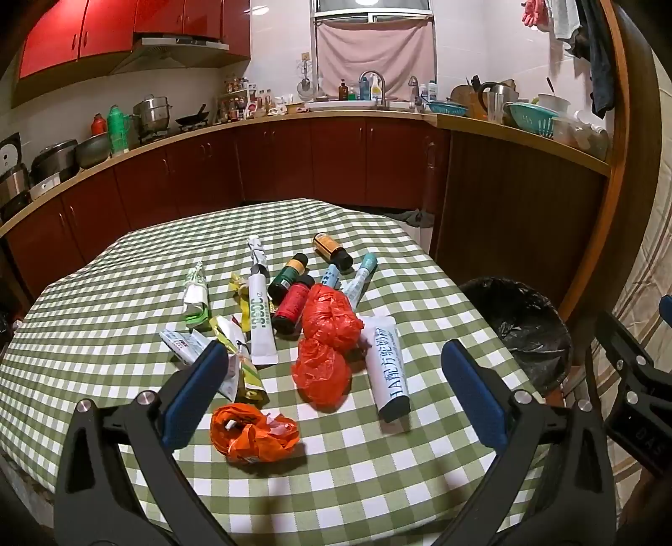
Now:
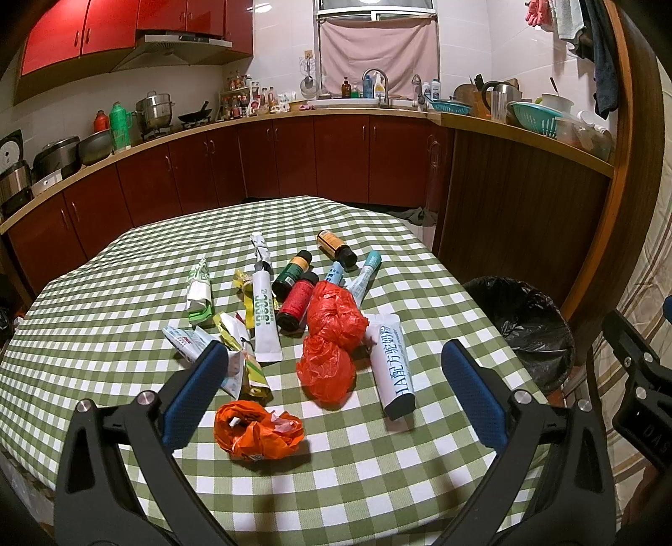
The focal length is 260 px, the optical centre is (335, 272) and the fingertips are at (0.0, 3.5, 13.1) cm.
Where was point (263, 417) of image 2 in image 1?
[258, 419]
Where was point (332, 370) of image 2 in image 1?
[326, 373]
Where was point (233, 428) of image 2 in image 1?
[229, 431]
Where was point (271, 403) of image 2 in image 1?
[267, 406]
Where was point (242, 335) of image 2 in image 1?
[238, 338]
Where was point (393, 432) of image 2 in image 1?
[388, 434]
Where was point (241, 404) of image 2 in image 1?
[237, 406]
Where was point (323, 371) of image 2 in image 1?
[318, 374]
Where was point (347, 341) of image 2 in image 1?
[341, 344]
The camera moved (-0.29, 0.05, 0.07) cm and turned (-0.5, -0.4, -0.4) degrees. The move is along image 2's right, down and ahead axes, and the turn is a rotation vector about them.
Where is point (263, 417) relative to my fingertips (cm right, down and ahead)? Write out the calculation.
Same point in image 1: (258, 419)
Lens distortion: too large to triangulate
Depth: about 14.5 cm
Right of the camera: about -4.7 cm
Down from the camera: about 9.4 cm
From the fingertips = (right, down, depth) - fingertips = (-4.7, 9.4, 14.5) - (0.0, 3.5, 13.1) = (-4.7, 5.9, 1.4) cm
Between the fingers? no
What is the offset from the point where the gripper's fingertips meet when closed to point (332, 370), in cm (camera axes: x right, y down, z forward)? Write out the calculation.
Same point in image 1: (326, 373)
Lens distortion: small
Corrected for the turn = (326, 373) rotated by (0.5, 0.4, 0.4) degrees = (327, 370)
Shift in x = 327 - 332 = -5 px, too small to triangulate
Depth: about 17.5 cm
Right of the camera: about -0.2 cm
Down from the camera: about 7.0 cm
From the fingertips = (right, down, depth) - fingertips = (-0.2, 7.0, 17.5) - (0.0, 3.5, 13.1) = (-0.2, 3.5, 4.4) cm
Between the fingers? no
